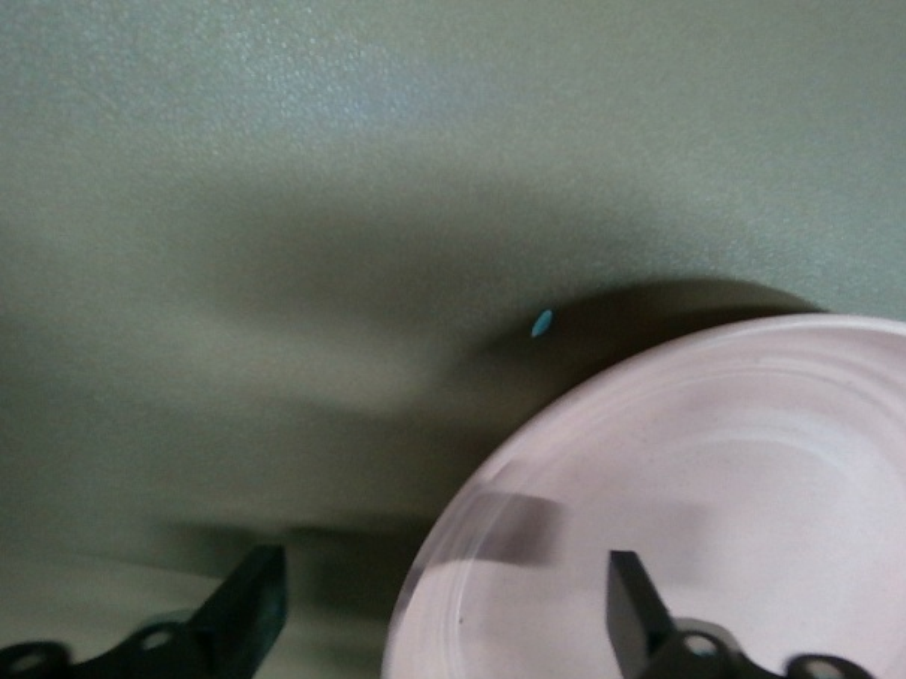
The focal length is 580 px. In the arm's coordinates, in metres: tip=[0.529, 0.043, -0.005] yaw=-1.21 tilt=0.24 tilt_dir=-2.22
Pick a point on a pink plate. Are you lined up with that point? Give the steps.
Pink plate: at (718, 509)
Going straight down, the gripper lands at: (446, 584)
Gap right in the image: about 0.078 m
Gap up in the image: about 0.019 m
Image right, in the arm's axes = (cos(yaw), sin(yaw)) = (cos(-1.21), sin(-1.21)) = (0.353, -0.936)
Image up, in the arm's axes = (-sin(yaw), cos(yaw)) = (0.936, 0.353)
Move = gap right * image right + gap up * image up = 0.078 * (0.353, -0.936) + 0.019 * (0.936, 0.353) = (0.045, -0.066) m
Target = tip + move = (0.529, 0.043) + (0.045, -0.066) = (0.574, -0.023) m
Length of the move = sqrt(0.045^2 + (-0.066)^2) = 0.080 m
Lined up (within 0.02 m)? 0.080 >= 0.02, so no
